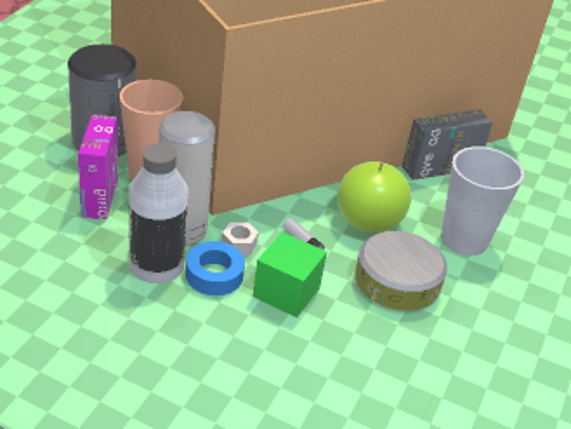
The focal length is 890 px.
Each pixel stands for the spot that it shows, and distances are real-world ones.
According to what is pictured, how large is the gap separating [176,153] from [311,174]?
0.229 m

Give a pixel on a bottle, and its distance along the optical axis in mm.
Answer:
[157, 217], 808 mm

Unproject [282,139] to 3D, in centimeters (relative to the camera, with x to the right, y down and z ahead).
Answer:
(-0.5, -7.7, 93.1)

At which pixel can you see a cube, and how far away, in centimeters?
(288, 273), 82.4 centimeters

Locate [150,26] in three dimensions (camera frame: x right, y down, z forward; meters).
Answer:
(-0.150, -0.206, 0.977)

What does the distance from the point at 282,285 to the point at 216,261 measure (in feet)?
0.289

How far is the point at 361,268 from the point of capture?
2.859 ft

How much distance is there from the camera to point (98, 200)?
90.7 cm

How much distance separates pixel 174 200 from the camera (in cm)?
80.6

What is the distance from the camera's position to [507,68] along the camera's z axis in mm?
1042

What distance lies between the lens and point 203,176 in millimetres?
857

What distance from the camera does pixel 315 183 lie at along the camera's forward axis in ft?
3.279

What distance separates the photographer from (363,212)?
91.6 cm

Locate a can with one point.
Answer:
[98,87]

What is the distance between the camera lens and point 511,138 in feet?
3.689

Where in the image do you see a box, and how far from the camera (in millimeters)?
(443, 141), 1013 millimeters
